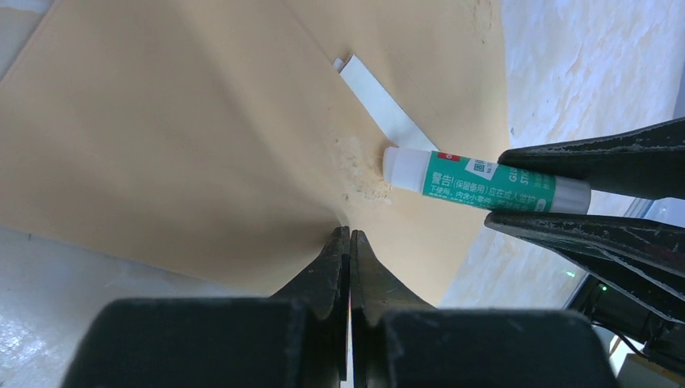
Query: Range to the surface at (426, 271) in cm?
Result: Close to 20.5 centimetres.
Query: Report the depth value at the surface at (48, 365). Answer in cm.
Result: The surface at (48, 365) sits about 9.9 centimetres away.
Query: whats closer to the camera the surface at (238, 45) or the surface at (271, 259)
Result: The surface at (238, 45), by the look of it.
Query: what depth is the surface at (159, 107) at
Answer in cm.
Result: That's 9.7 centimetres.
